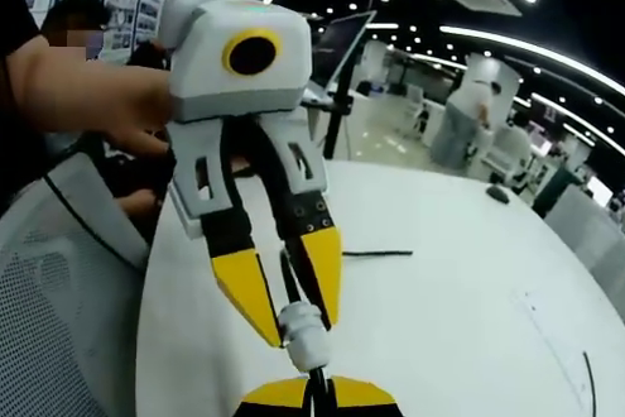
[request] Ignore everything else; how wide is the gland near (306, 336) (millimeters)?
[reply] 20
